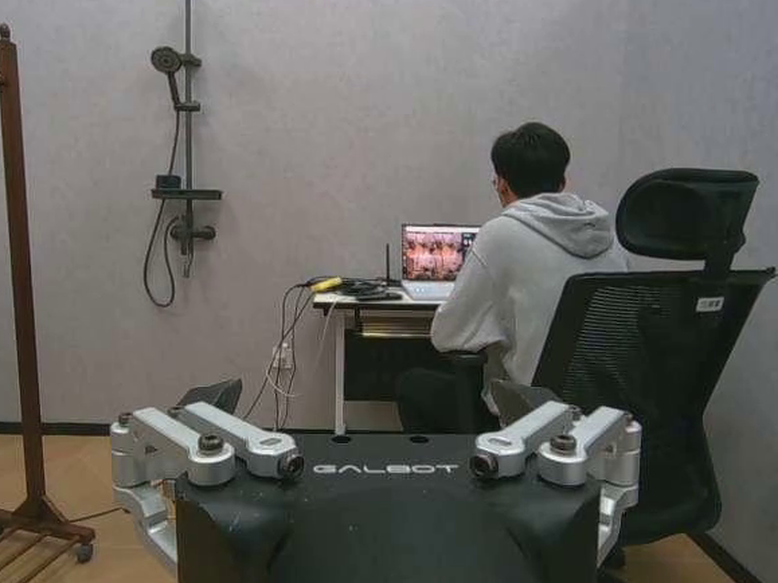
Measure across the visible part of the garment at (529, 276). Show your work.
True span ≈ 44.4 cm
Opposite edges: (469, 349), (591, 203)
Span in the image = √((591 - 469)² + (349 - 203)²) = 190 px
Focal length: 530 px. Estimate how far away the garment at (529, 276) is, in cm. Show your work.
Depth = focal length × true span / span in the image = 530 × 44.4 / 190 = 123.9 cm
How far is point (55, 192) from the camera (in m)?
2.275
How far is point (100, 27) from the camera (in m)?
2.195
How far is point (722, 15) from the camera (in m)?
1.579
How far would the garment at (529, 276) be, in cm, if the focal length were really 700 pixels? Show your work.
Depth = focal length × true span / span in the image = 700 × 44.4 / 190 = 163.6 cm
